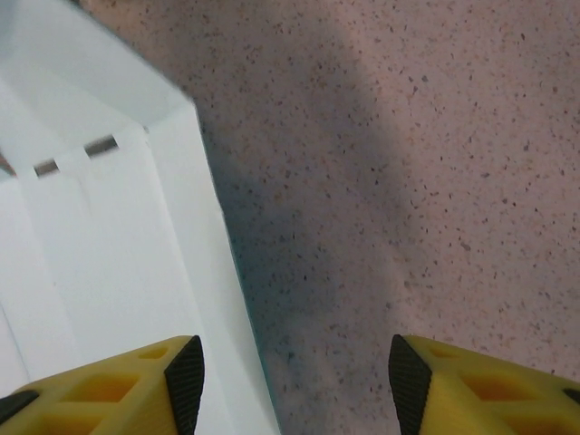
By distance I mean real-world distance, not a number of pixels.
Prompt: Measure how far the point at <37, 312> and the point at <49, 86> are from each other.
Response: 137 mm

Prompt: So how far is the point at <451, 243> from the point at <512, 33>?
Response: 140 mm

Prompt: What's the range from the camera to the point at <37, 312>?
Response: 205 mm

